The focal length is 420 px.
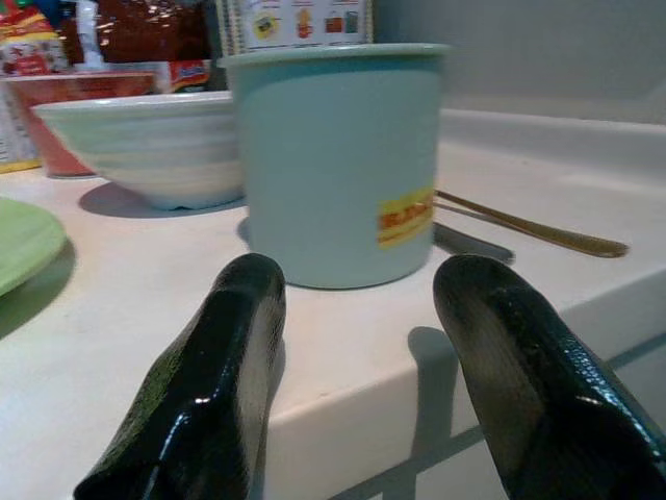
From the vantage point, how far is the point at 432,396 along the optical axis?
0.125 m

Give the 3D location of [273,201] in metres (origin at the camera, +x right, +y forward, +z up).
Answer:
(-0.022, 0.158, 0.017)

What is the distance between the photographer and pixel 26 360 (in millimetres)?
129

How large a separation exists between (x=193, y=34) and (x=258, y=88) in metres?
0.401

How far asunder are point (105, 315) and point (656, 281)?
21.2cm

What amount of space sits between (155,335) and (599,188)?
0.914ft

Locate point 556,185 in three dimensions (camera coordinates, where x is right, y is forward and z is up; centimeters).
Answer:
(15.1, 28.1, 4.1)

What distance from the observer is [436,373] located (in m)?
0.122

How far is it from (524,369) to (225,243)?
17.4 cm

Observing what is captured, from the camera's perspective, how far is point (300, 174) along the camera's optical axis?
0.146 meters

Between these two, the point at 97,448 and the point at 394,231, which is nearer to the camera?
the point at 97,448

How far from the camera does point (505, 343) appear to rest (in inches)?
2.79

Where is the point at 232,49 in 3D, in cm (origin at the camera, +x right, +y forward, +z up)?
(-10.5, 44.0, 20.8)

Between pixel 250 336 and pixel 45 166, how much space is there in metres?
0.421

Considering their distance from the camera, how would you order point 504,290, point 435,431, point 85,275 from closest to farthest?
1. point 504,290
2. point 435,431
3. point 85,275

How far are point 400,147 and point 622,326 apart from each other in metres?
0.114

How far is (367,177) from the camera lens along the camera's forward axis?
0.143 m

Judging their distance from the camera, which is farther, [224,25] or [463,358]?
[224,25]

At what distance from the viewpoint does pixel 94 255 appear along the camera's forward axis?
0.679 feet

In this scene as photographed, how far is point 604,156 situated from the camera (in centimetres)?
29.1

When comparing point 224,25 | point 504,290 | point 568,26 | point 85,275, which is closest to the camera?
point 504,290

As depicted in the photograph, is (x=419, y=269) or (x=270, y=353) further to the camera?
(x=419, y=269)

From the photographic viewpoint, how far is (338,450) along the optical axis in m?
0.114
